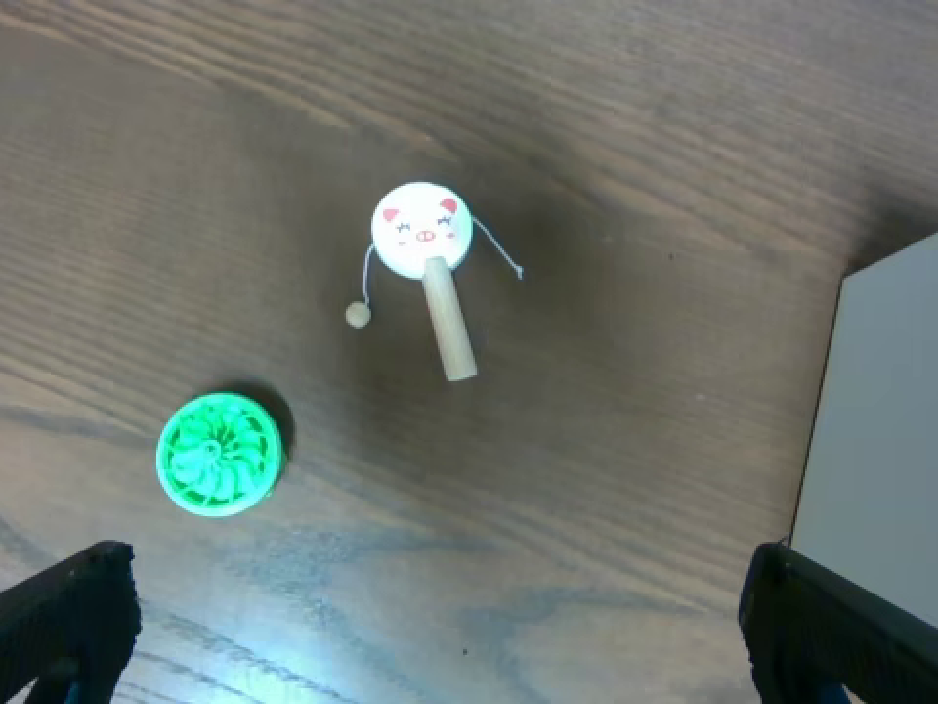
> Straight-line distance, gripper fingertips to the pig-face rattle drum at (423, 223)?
23.7 cm.
